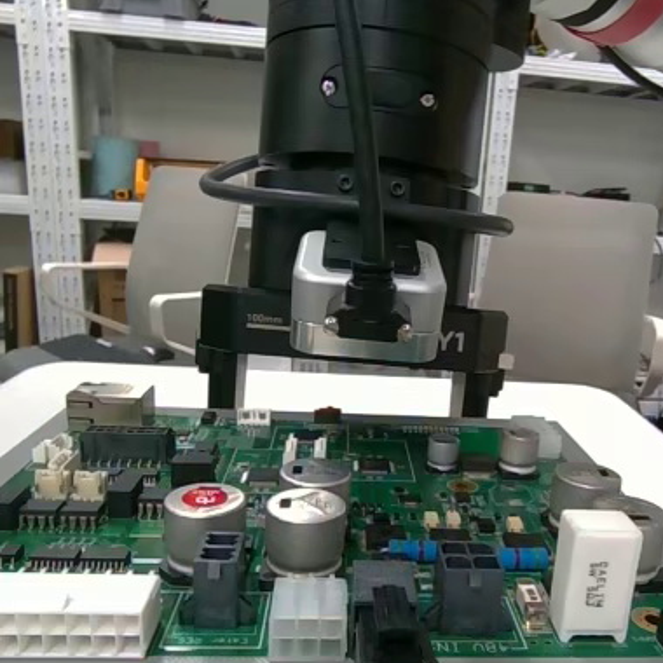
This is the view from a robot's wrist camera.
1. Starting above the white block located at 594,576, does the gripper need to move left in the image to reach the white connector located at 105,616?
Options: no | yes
yes
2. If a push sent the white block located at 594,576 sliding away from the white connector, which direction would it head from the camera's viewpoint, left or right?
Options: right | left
right
